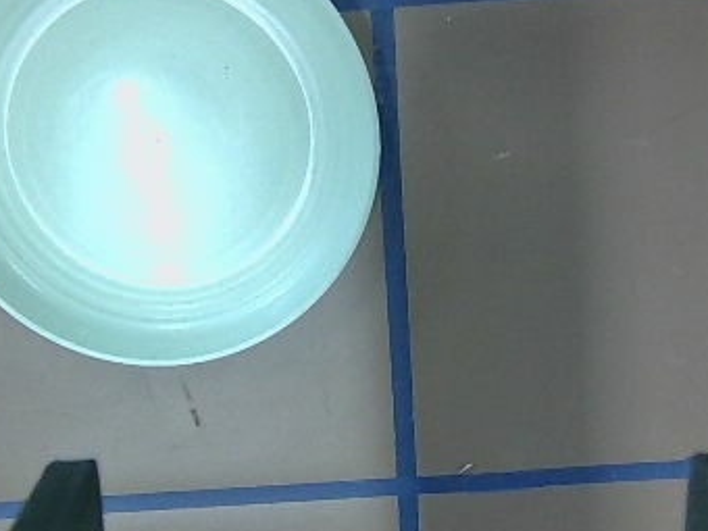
In the tool frame, the up-or-down offset from the tool line to the plate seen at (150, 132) is 3 centimetres up.
With respect to the fingers, the plate is located on the left.
